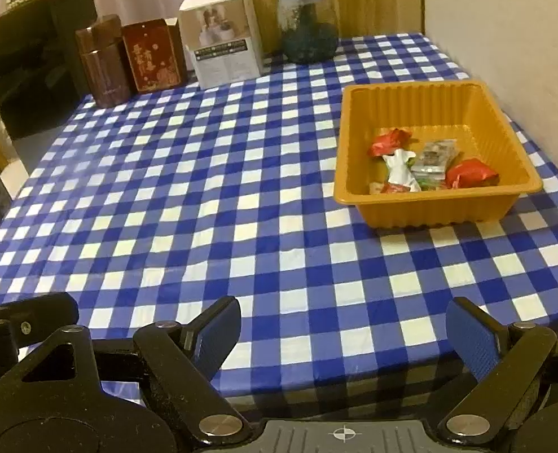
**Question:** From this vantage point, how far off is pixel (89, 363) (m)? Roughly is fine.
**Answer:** around 0.08 m

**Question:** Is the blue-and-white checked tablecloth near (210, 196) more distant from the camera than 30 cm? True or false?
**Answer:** true

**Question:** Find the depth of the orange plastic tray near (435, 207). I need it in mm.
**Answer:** around 410 mm

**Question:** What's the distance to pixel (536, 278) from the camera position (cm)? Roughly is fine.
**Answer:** around 36 cm

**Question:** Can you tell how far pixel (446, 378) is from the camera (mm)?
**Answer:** around 352 mm

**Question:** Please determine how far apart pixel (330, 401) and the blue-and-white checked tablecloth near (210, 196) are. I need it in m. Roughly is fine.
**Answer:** around 0.32 m

